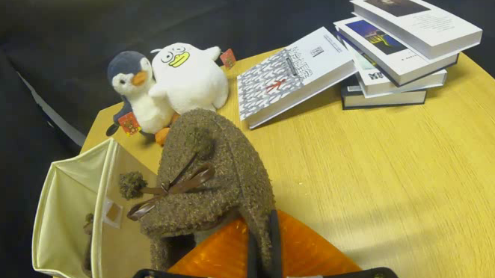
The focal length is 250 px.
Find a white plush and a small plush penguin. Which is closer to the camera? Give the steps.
White plush: pixel (192, 80), depth ≈ 49.2 cm
Small plush penguin: pixel (128, 69), depth ≈ 44.3 cm
Depths: 44.3 < 49.2
Answer: small plush penguin
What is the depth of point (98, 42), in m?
0.671
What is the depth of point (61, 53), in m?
0.647
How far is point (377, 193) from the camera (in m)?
0.314
